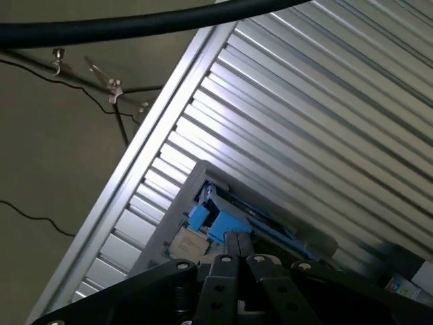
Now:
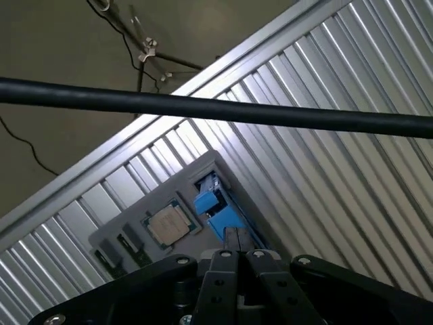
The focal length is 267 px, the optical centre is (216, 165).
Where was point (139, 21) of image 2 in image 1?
[98, 68]
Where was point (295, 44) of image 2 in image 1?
[235, 31]
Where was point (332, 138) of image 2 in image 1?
[308, 103]
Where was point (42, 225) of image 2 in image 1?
[76, 292]
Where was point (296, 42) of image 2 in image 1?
[235, 28]
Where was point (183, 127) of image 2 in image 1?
[165, 152]
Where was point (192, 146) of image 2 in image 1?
[181, 165]
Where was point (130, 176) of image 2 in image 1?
[137, 215]
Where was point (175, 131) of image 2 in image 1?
[159, 157]
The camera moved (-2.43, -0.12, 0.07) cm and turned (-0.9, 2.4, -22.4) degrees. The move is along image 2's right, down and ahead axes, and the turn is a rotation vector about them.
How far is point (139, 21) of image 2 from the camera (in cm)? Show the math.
Match in image 1: (98, 68)
Lens distortion: small
Corrected for the turn = (98, 68) rotated by (0.9, -2.4, 22.4) degrees = (132, 21)
Parallax in x = 132 - 139 = -7 px, too small to triangulate
Estimated depth ~ 118.6 cm
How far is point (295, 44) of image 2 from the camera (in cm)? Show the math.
Match in image 1: (235, 31)
Lens distortion: small
Corrected for the turn = (235, 31) rotated by (0.9, -2.4, 22.4) degrees = (275, 42)
Parallax in x = 275 - 295 = -20 px
Pixels from centre = 275 - 216 = 59 px
Depth = (focal length * move right - pixels from centre * move ahead) / parallax = (267 * (-2.43) - 59 * 0.07) / (-20) = (-648.81 - 4.13) / (-20) = -652.94 / (-20) = 32.6 cm
